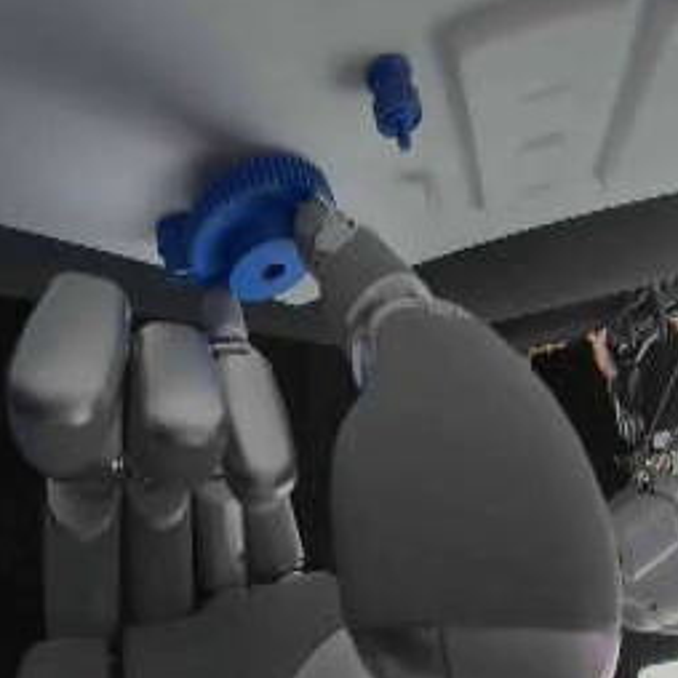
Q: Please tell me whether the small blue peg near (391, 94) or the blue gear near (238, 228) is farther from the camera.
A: blue gear
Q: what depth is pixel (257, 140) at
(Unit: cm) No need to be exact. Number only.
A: 11
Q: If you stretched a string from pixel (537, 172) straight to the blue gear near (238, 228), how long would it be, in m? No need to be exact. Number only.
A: 0.13
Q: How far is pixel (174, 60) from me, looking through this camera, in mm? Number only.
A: 76
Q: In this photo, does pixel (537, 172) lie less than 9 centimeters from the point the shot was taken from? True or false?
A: False
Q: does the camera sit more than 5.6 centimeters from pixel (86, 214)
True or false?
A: True
